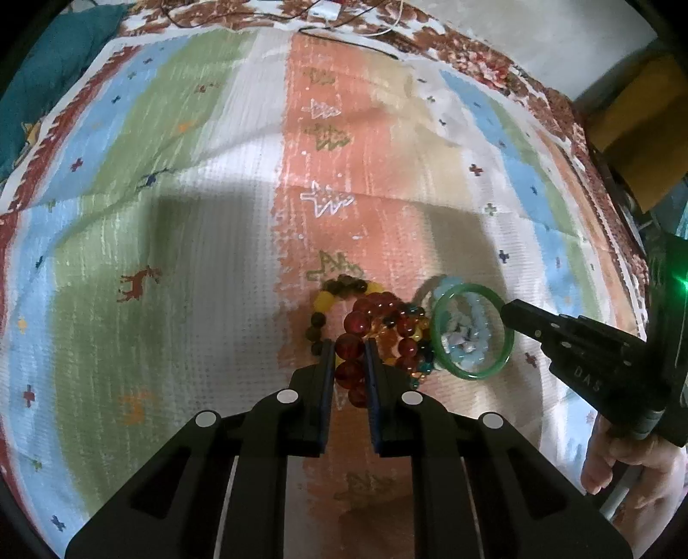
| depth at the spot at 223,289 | 6.1 inches |
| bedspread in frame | yes |
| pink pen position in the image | not in view |
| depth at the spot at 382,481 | 5.6 inches |
